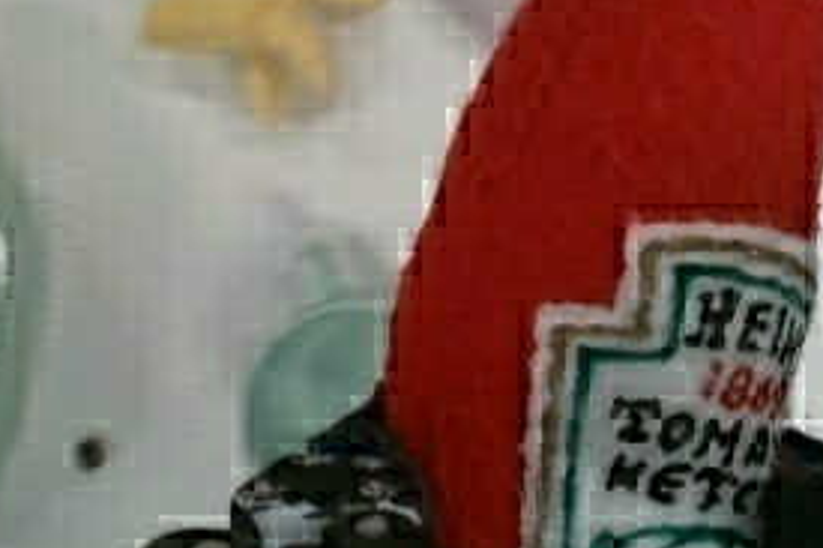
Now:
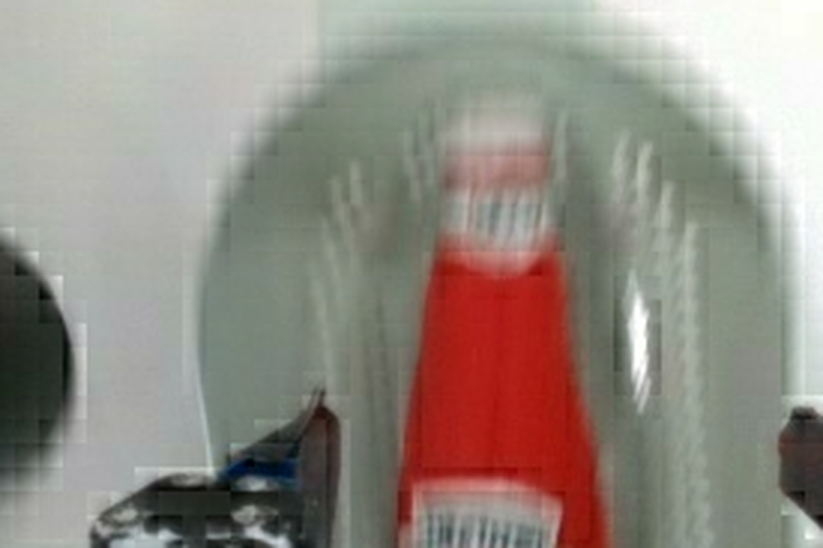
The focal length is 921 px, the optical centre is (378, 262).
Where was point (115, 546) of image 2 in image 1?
on the gripper
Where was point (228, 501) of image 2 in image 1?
on the gripper
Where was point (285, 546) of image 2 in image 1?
on the gripper
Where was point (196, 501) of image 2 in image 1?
on the gripper
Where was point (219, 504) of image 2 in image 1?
on the gripper
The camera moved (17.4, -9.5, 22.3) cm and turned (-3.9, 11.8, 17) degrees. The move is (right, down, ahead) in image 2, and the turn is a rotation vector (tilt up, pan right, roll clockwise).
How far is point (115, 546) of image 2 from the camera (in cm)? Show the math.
In image 1: it moves with the camera, so can't triangulate
Depth ~ 10.5 cm
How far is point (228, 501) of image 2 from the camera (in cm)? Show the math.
In image 1: it moves with the camera, so can't triangulate
Depth ~ 11.7 cm
